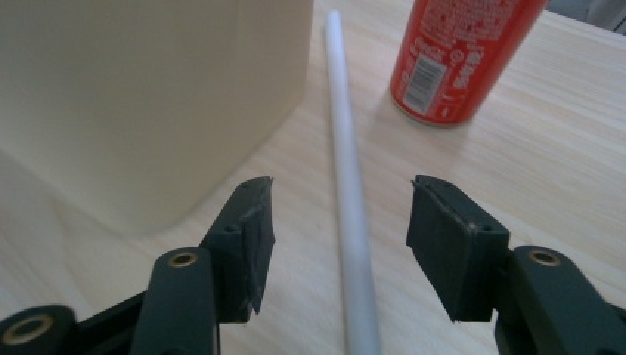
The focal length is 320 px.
1. Quick one: depth of the spot at pixel [609, 52]?
24.4cm
2. If I'm looking through this camera, how far away is the spot at pixel [278, 142]?
18.1cm
3. What is the distance between the camera and the spot at pixel [347, 70]?
21.7cm
4. Estimate depth: the spot at pixel [112, 249].
14.3cm
5. which is deeper the spot at pixel [151, 127] or the spot at pixel [482, 188]
the spot at pixel [482, 188]
6. Tell me the distance from the viewpoint to the spot at pixel [422, 295].
13.9cm
7. How much is the distance from the spot at pixel [609, 52] to the spot at pixel [422, 295]?
25.4cm
